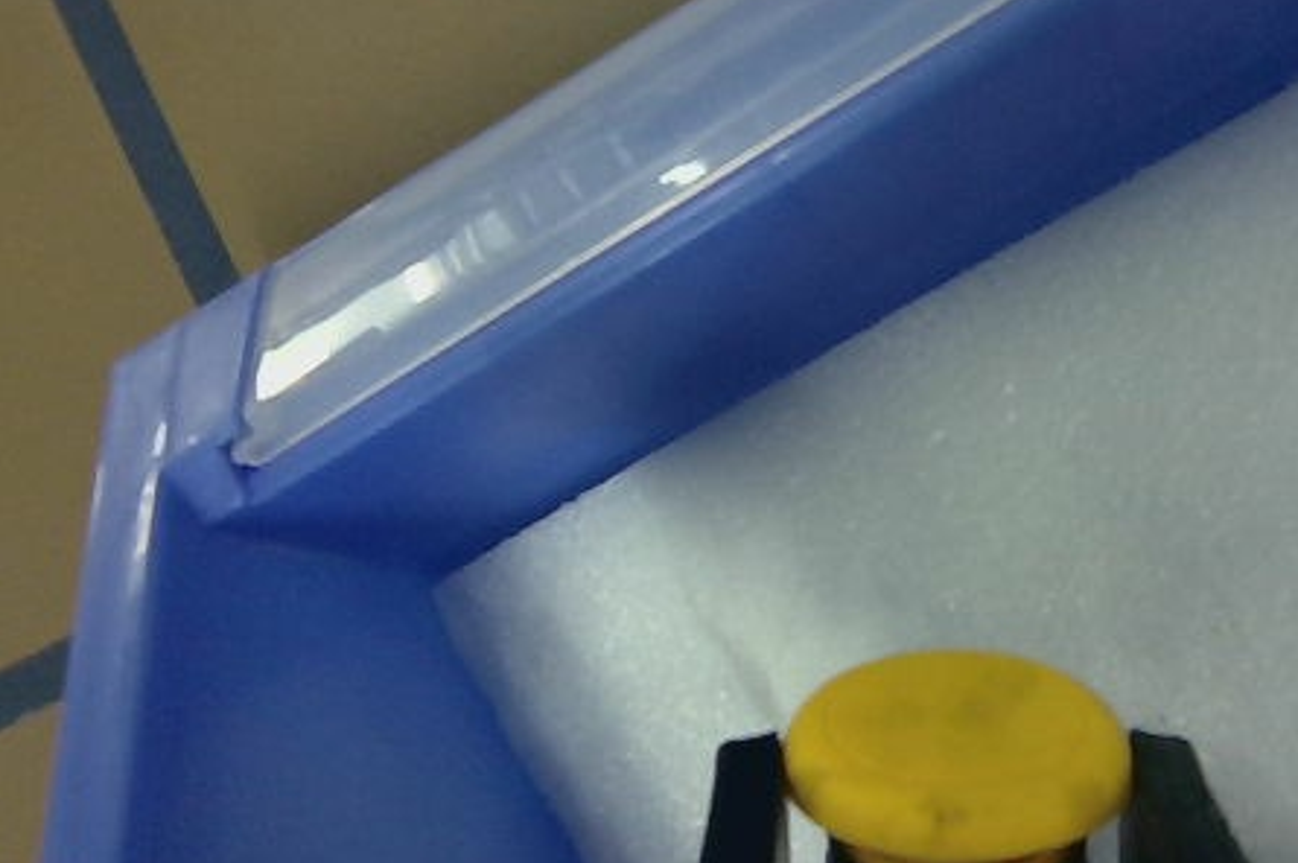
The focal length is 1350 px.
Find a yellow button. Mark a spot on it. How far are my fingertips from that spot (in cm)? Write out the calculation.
Where the fingertips would meet: at (949, 821), depth: about 16.0 cm
Yellow button: at (926, 756), depth: about 14.0 cm
Ahead = object depth - fingertip depth = 14.0 - 16.0 = -2.0 cm
Right of the fingertips: about -0.4 cm
Down from the fingertips: about -1.4 cm
Distance = sqrt(ahead^2 + right^2 + down^2) = sqrt((-2.0)^2 + (-0.4)^2 + (-1.4)^2) = 2.5 cm
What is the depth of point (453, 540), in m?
0.213
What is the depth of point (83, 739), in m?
0.152
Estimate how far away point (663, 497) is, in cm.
21.8
